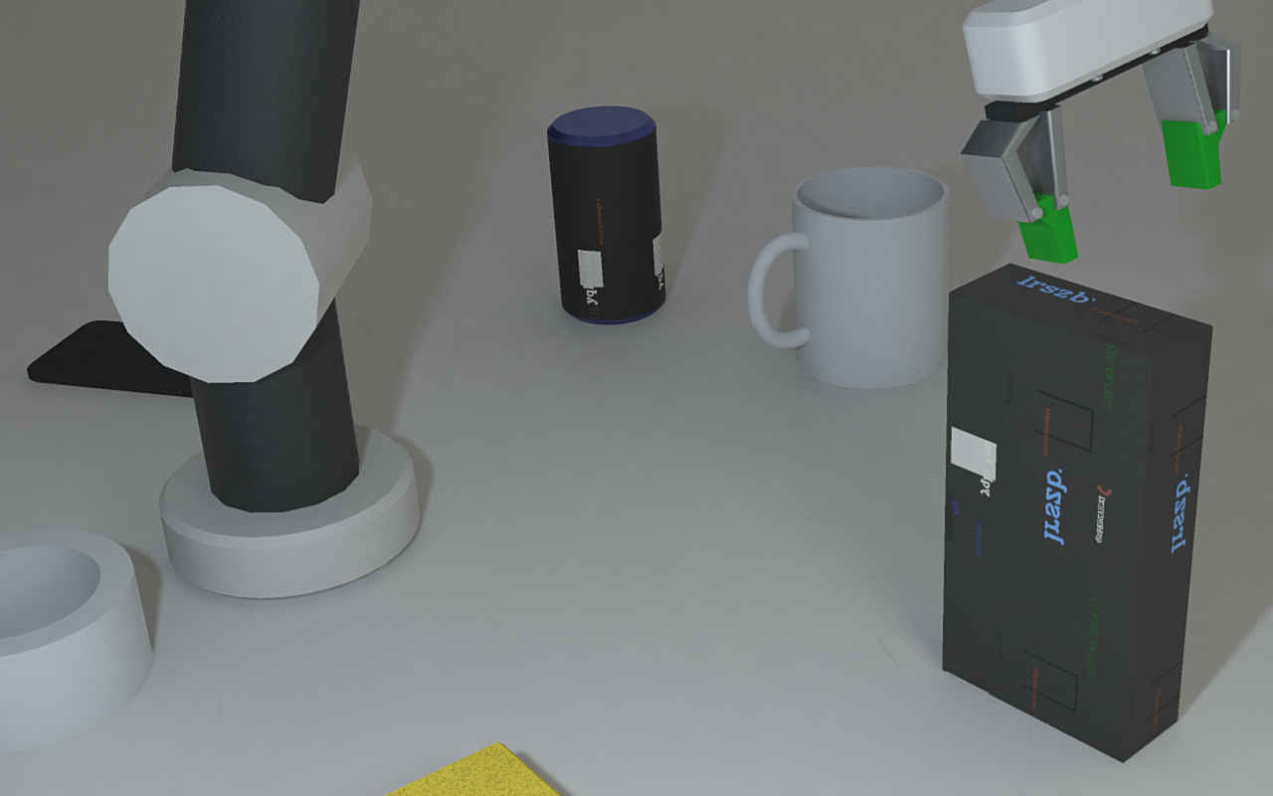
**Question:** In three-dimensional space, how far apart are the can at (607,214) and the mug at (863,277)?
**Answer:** 17.5 cm

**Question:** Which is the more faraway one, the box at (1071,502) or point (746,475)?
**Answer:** point (746,475)

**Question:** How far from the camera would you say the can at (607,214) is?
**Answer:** 108.9 cm

